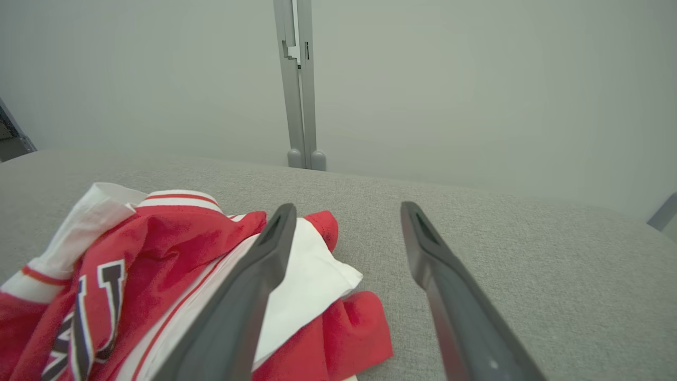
- What's the camera's distance to point (x=432, y=261)? Give it in millimetres. Digits only.
= 79
- Is point (x=603, y=192) nearer the camera than point (x=587, y=318) is? Answer yes or no.
= no
- How much distance separates the camera from point (x=419, y=114)? Give it in millimetres. Digits only.
= 596
- Estimate the camera's range to point (x=319, y=116). Give it in millimetres. Digits only.
= 643
